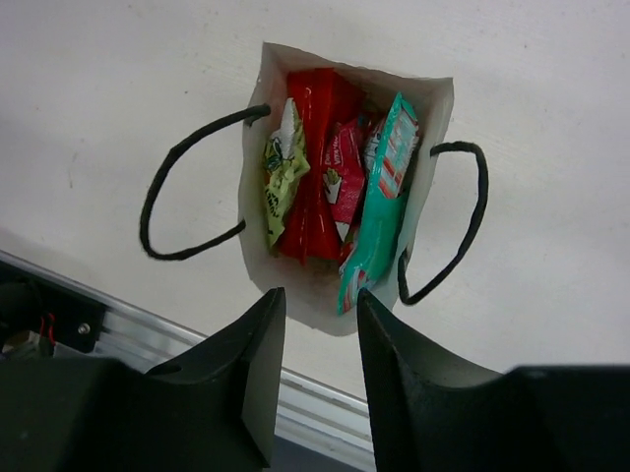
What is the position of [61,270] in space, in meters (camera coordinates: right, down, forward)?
(-0.328, 0.036, 0.481)

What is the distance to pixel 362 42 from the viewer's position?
386 millimetres

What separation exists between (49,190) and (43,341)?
0.630ft

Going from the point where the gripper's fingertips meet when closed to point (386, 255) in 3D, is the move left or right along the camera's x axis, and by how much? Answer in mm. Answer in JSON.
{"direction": "right", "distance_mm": 41}

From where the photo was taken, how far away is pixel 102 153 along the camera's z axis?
442mm

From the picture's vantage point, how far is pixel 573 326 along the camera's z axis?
422 mm

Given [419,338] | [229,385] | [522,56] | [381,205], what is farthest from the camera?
[522,56]

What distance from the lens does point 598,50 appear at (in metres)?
0.36

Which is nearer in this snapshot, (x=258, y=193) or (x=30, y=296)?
(x=258, y=193)

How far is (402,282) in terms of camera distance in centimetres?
22.1

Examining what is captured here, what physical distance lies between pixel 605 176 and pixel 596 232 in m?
0.06

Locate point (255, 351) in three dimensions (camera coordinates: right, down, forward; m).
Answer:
(-0.015, 0.024, 0.086)

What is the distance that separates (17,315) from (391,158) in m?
0.47

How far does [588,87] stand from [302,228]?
1.065 ft

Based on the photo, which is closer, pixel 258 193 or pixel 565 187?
pixel 258 193

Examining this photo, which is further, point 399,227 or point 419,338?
point 399,227

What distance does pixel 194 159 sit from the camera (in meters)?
0.43

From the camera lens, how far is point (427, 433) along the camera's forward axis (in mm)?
57

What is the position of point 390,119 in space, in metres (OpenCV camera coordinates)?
(0.037, -0.067, 0.210)

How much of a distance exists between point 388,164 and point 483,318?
286mm

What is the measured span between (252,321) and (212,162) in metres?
0.36

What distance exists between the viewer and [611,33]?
360mm

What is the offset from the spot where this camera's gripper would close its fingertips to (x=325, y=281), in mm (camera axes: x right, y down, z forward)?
(3, 9, 111)

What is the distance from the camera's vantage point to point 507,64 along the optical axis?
375 millimetres

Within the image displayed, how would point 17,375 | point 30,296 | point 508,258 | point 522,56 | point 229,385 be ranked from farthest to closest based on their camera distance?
1. point 30,296
2. point 508,258
3. point 522,56
4. point 229,385
5. point 17,375

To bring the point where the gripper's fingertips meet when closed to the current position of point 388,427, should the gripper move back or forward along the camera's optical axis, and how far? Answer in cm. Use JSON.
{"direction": "back", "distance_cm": 6.9}

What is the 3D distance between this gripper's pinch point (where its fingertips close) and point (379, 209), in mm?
92
